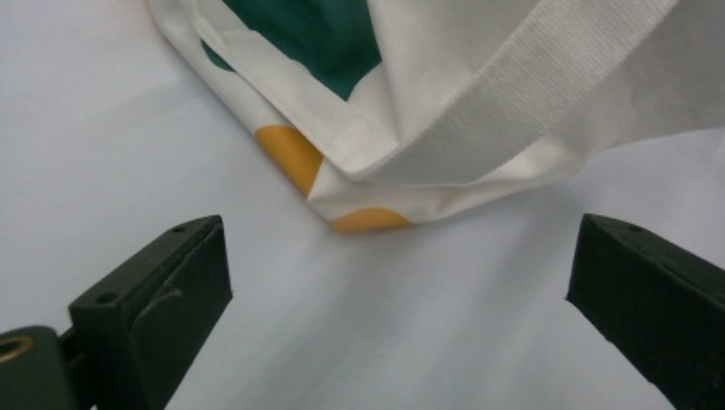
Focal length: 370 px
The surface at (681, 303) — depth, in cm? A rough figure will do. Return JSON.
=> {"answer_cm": 6}
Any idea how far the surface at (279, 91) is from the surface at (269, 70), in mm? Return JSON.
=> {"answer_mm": 16}
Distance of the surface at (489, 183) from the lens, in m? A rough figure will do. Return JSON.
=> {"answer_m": 0.17}
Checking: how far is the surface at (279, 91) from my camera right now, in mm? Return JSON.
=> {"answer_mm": 182}
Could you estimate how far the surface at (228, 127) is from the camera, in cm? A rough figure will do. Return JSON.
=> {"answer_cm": 21}
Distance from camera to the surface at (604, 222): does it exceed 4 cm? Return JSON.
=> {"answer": true}
